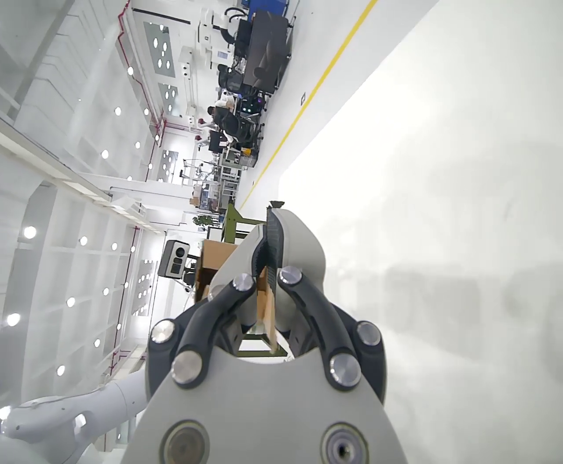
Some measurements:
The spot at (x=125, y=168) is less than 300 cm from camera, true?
No.

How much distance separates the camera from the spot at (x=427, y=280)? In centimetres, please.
About 24.1 cm.

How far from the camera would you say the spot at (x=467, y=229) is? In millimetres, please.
About 205 mm.

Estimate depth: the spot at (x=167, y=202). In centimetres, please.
About 502.4 cm.

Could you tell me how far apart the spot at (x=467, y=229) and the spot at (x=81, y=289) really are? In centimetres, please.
About 643.8 cm.

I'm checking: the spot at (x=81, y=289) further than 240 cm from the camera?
Yes.

